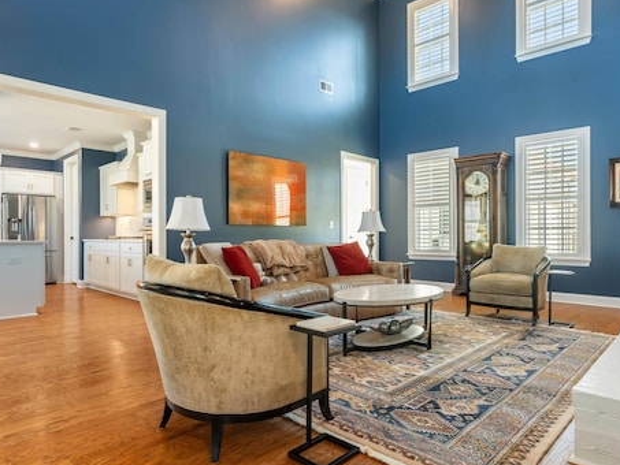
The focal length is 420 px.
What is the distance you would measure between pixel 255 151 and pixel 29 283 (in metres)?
3.27

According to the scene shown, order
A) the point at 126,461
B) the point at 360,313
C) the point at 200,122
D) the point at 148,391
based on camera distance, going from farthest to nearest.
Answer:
the point at 200,122, the point at 360,313, the point at 148,391, the point at 126,461

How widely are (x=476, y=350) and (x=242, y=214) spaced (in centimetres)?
325

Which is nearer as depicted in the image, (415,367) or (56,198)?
(415,367)

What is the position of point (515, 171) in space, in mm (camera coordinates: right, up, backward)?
(2917, 871, -6155)

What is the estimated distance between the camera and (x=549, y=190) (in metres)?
5.86

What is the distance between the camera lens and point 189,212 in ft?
13.2

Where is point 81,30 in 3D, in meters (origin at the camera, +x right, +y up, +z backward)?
(-2.28, 2.01, -4.02)

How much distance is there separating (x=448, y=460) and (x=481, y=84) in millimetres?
6101

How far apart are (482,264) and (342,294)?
2.53 m

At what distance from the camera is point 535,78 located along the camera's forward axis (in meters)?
6.03

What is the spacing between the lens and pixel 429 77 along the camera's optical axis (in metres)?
7.13

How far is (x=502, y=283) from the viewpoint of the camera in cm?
454

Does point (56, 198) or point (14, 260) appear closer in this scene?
point (14, 260)

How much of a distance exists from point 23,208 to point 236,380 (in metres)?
7.92

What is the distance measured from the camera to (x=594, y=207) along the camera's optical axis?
18.2ft

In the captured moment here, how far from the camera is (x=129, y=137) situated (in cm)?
696

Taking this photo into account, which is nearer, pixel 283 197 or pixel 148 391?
pixel 148 391

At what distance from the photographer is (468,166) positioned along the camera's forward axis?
621 cm

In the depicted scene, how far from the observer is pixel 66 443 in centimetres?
185

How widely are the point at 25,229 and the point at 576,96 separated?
9.36 metres

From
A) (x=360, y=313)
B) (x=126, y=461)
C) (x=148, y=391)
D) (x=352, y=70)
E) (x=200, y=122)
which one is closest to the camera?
(x=126, y=461)

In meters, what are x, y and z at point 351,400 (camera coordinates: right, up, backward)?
(0.22, -0.94, -2.35)
